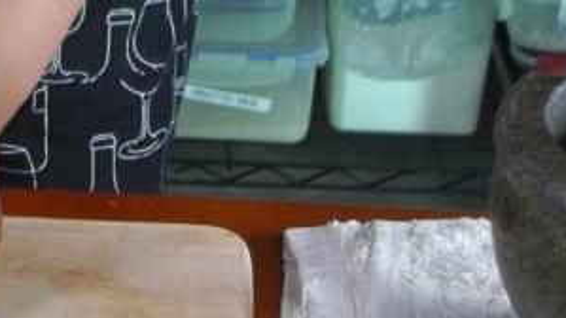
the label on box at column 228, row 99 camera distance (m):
1.698
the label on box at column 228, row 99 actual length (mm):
58
